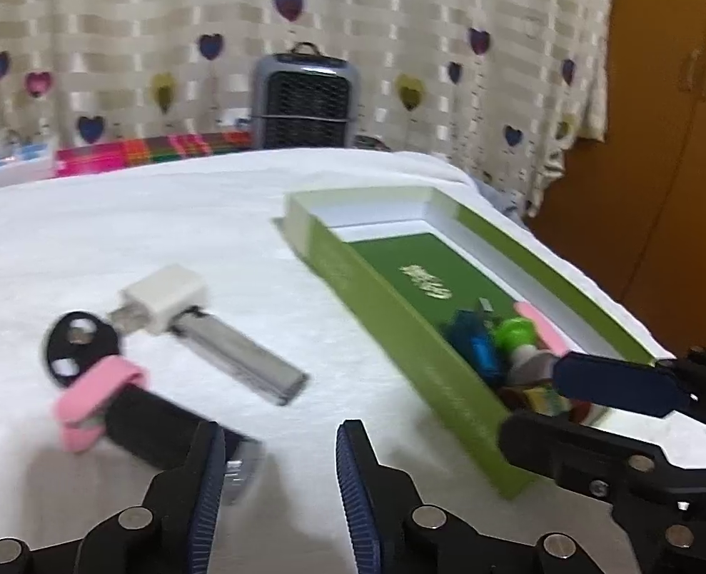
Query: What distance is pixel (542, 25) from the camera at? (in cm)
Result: It's roughly 75.9 cm from the lens.
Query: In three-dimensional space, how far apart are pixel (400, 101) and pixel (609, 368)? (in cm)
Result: Just about 80.3 cm.
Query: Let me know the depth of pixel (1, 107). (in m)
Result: I'd say 0.476 m.
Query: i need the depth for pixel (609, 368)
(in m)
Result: I'd estimate 0.149 m.
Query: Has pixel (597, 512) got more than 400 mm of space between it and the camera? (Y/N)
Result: N
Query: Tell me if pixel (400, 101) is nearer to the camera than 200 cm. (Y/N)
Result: Y
